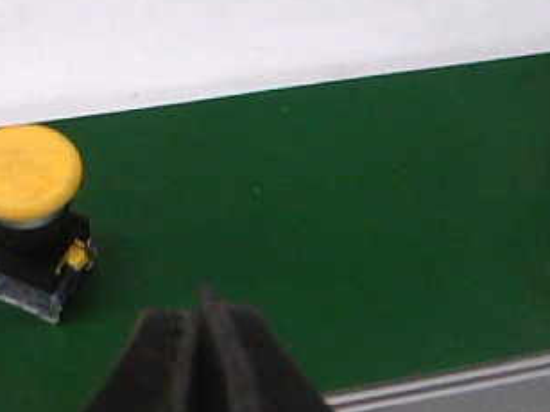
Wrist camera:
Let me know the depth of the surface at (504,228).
~37.4 cm

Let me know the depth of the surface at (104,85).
~48.2 cm

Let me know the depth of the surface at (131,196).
~36.2 cm

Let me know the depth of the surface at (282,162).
~38.1 cm

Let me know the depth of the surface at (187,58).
~50.0 cm

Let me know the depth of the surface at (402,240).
~36.5 cm

